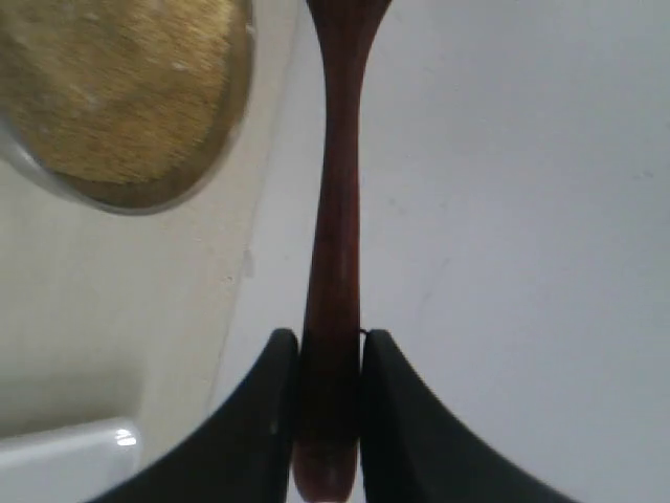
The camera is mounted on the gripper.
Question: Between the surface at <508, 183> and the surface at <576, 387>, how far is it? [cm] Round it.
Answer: 14 cm

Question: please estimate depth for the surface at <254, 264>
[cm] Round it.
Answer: 42 cm

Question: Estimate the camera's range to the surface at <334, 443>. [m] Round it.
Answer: 0.10 m

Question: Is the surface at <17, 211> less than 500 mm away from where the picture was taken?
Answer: yes

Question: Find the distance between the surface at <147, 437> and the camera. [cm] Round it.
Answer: 36 cm

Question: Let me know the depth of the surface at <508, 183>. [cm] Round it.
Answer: 35 cm

